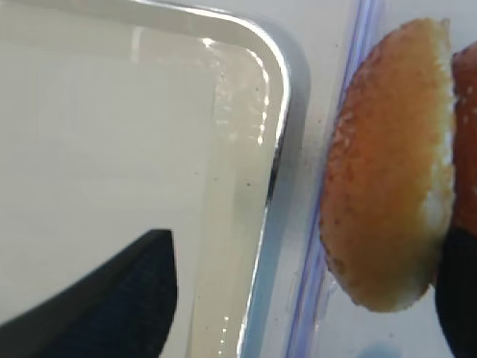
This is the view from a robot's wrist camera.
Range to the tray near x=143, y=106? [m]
0.211 m
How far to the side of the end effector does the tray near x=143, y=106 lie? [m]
0.072 m to the left
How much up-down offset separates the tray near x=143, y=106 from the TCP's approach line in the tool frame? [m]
0.014 m up
